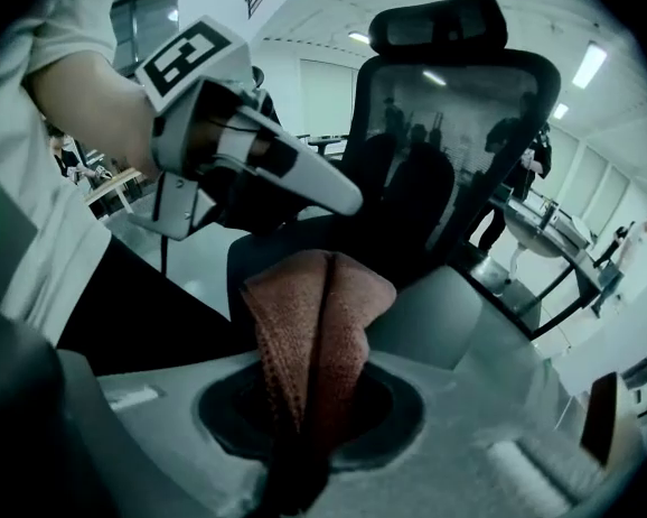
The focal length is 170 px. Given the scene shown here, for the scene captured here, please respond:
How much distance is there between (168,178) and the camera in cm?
8.5

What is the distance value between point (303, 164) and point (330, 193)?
0.083 ft

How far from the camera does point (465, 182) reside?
24.6 cm

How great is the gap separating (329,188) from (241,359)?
111mm

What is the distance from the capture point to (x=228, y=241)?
1325 mm

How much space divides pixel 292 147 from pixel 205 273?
137.6cm

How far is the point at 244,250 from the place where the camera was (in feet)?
1.669

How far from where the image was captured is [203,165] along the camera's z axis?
0.089m

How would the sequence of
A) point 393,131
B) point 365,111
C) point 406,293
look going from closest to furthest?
1. point 406,293
2. point 393,131
3. point 365,111

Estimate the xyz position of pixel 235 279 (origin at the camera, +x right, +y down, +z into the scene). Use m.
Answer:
(-0.248, 0.059, 0.444)

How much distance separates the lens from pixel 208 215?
0.108 metres

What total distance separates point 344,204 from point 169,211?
0.419 ft

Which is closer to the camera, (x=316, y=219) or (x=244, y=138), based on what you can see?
(x=244, y=138)

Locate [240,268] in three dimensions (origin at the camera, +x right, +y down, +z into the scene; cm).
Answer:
(-24.5, 2.8, 46.5)

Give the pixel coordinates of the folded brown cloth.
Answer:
[319, 317]

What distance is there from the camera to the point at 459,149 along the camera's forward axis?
23.8cm

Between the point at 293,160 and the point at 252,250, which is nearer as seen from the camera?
the point at 293,160

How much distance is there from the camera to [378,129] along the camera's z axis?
38.4cm
